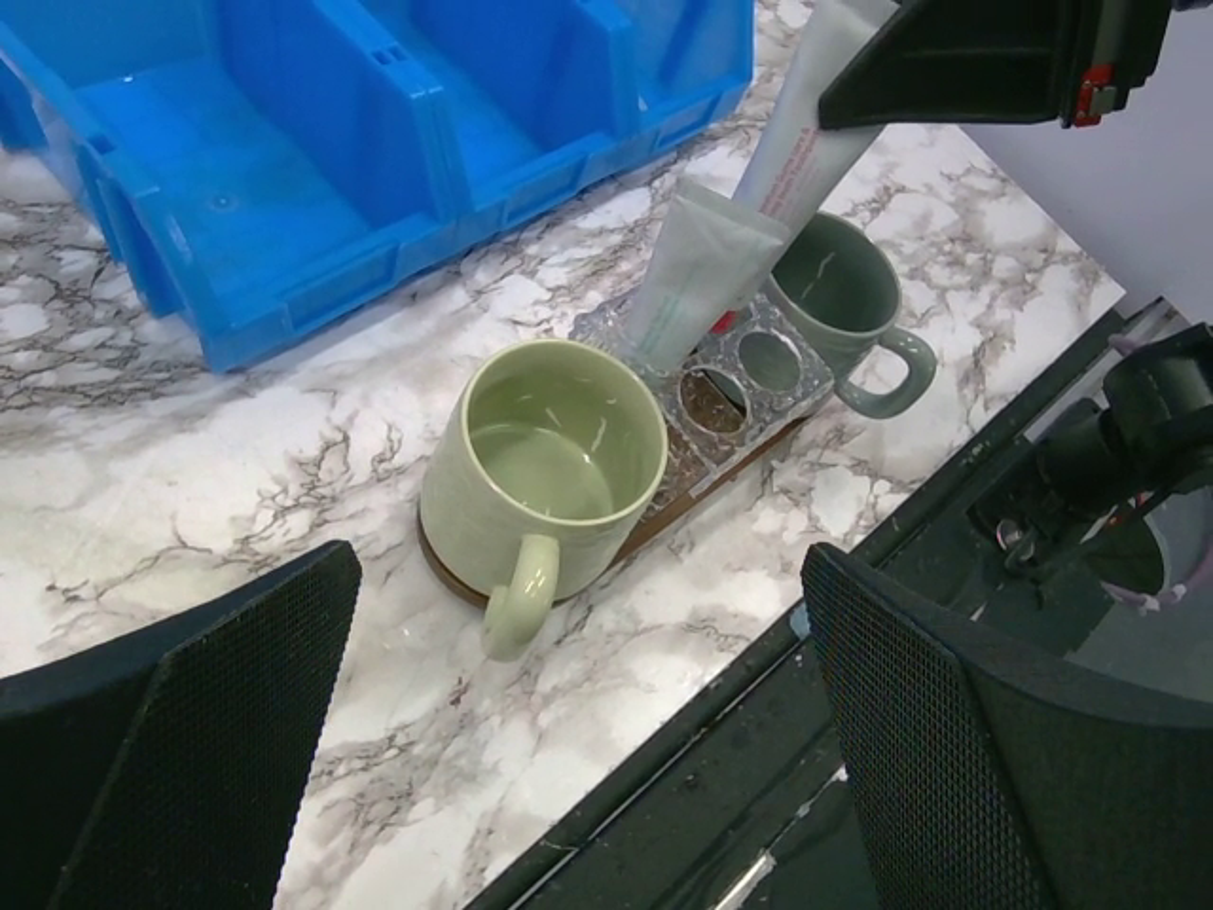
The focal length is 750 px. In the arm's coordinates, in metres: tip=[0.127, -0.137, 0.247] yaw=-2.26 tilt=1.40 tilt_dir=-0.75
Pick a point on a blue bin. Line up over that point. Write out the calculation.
Blue bin: pixel (275, 160)
Spot straight below the gripper: (442, 743)
Offset right in the image ≈ -0.143 m
Offset up in the image ≈ 0.340 m
Image right, in the arm's axes = (cos(yaw), sin(yaw)) = (cos(-2.26), sin(-2.26)) = (-0.636, -0.772)
Image up, in the arm's axes = (-sin(yaw), cos(yaw)) = (0.772, -0.636)
Move = offset right × image right + offset up × image up = -0.143 × (-0.636, -0.772) + 0.340 × (0.772, -0.636) = (0.353, -0.106) m
New position = tip + move = (0.127, -0.137) + (0.353, -0.106) = (0.480, -0.243) m
Length of the move = √(0.353² + (-0.106)²) = 0.369 m
Already lined up (within 0.02 m)? 0.369 ≥ 0.02, so no
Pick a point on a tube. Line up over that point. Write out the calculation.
Tube: pixel (717, 247)
Spot straight below the gripper: (442, 743)
Offset right in the image ≈ 0.073 m
Offset up in the image ≈ 0.172 m
Image right, in the arm's axes = (cos(yaw), sin(yaw)) = (cos(-2.26), sin(-2.26)) = (-0.636, -0.772)
Image up, in the arm's axes = (-sin(yaw), cos(yaw)) = (0.772, -0.636)
Move = offset right × image right + offset up × image up = 0.073 × (-0.636, -0.772) + 0.172 × (0.772, -0.636) = (0.086, -0.166) m
New position = tip + move = (0.127, -0.137) + (0.086, -0.166) = (0.213, -0.303) m
Length of the move = √(0.086² + (-0.166)²) = 0.187 m
Already lined up (within 0.02 m)? 0.187 ≥ 0.02, so no
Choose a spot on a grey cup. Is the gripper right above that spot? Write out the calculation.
Grey cup: pixel (836, 285)
Spot straight below the gripper: (442, 743)
Offset right in the image ≈ 0.203 m
Offset up in the image ≈ 0.266 m
Image right, in the arm's axes = (cos(yaw), sin(yaw)) = (cos(-2.26), sin(-2.26)) = (-0.636, -0.772)
Image up, in the arm's axes = (-sin(yaw), cos(yaw)) = (0.772, -0.636)
Move = offset right × image right + offset up × image up = 0.203 × (-0.636, -0.772) + 0.266 × (0.772, -0.636) = (0.076, -0.326) m
New position = tip + move = (0.127, -0.137) + (0.076, -0.326) = (0.203, -0.463) m
Length of the move = √(0.076² + (-0.326)²) = 0.335 m
Lined up (within 0.02 m)? 0.335 ≥ 0.02, so no
